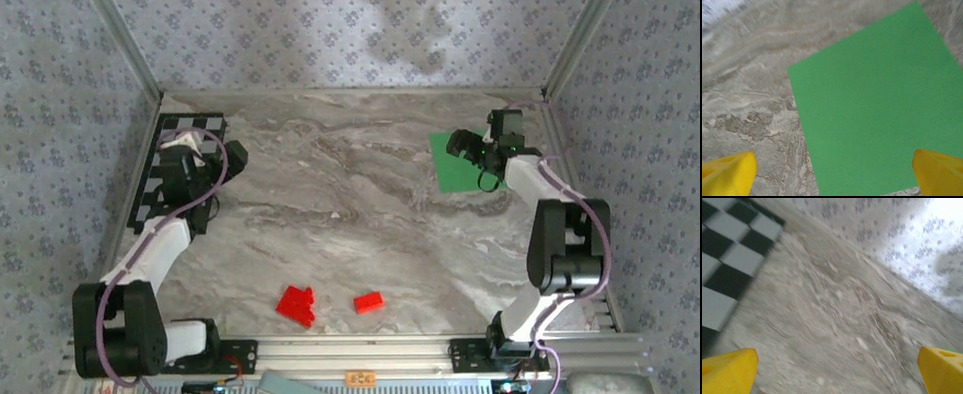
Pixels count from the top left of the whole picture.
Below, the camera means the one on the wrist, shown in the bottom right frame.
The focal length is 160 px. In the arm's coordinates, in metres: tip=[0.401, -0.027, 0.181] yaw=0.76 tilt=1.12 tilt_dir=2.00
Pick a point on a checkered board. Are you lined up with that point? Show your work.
Checkered board: pixel (730, 251)
Going straight down, the gripper lands at: (768, 380)
Offset right in the picture ≈ -0.093 m
Offset up in the picture ≈ 0.145 m
Picture right, in the arm's axes = (cos(yaw), sin(yaw)) = (cos(0.76), sin(0.76)) = (0.725, 0.689)
Picture up, in the arm's axes = (-sin(yaw), cos(yaw)) = (-0.689, 0.725)
Move = offset right × picture right + offset up × picture up = -0.093 × (0.725, 0.689) + 0.145 × (-0.689, 0.725) = (-0.167, 0.041) m
New position = tip + move = (0.401, -0.027) + (-0.167, 0.041) = (0.234, 0.014) m
Length of the move = √((-0.167)² + 0.041²) = 0.172 m
Lined up (within 0.02 m)? 0.172 ≥ 0.02, so no
